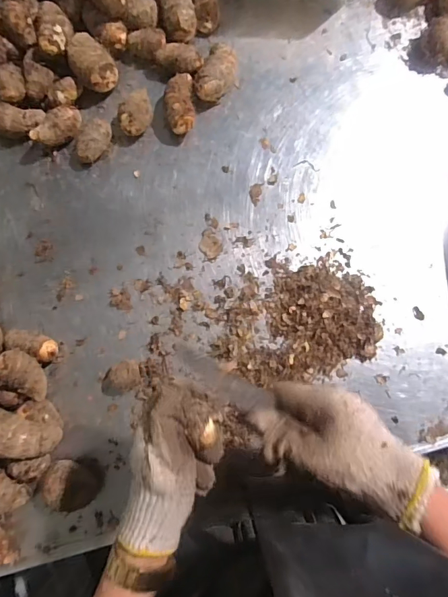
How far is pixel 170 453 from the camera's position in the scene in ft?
1.032

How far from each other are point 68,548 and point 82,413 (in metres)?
0.167

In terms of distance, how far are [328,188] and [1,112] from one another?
0.454m

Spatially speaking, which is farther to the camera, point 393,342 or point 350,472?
point 393,342

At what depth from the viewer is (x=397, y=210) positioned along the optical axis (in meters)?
0.560

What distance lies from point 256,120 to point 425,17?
0.951 ft

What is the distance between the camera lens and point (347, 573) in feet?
0.839

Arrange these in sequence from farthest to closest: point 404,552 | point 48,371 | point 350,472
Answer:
point 48,371 → point 350,472 → point 404,552

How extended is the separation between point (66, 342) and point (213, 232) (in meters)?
0.245

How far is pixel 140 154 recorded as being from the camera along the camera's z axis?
57.6cm

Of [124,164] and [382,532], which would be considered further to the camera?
[124,164]

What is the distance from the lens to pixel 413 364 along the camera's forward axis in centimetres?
53.4

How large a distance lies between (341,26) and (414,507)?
0.622m

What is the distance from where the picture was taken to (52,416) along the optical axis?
1.678 feet

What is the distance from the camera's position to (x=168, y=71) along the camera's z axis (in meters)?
0.577

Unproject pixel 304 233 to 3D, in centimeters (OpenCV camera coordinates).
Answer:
(10.9, -8.8, 56.4)

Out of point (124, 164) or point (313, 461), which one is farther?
point (124, 164)

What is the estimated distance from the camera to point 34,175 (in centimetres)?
56.9

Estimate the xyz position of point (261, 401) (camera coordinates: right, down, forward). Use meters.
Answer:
(0.033, 0.092, 0.370)

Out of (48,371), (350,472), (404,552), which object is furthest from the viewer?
(48,371)

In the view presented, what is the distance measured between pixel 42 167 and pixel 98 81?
0.142 meters

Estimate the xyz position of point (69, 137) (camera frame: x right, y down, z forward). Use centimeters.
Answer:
(-21.5, -22.5, 56.2)

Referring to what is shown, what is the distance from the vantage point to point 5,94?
0.539 m
